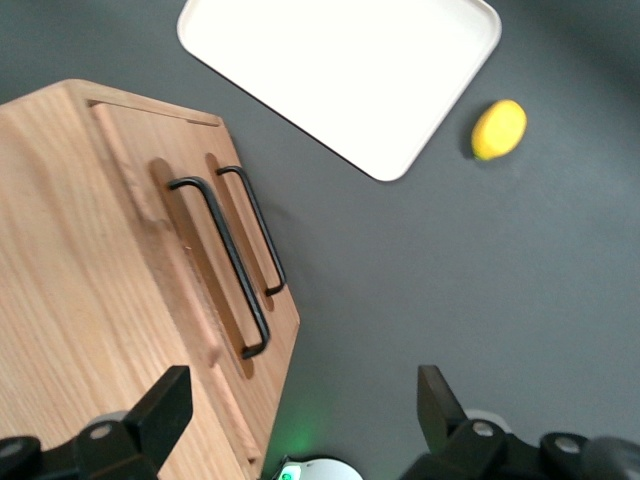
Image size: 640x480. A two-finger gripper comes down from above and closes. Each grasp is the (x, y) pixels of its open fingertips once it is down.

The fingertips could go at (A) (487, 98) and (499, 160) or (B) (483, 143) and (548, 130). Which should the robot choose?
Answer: A

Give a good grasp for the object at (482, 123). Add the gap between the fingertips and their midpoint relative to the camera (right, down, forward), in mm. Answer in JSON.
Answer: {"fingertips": [[493, 163], [494, 96]], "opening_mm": 90, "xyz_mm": [236, -153, 535]}

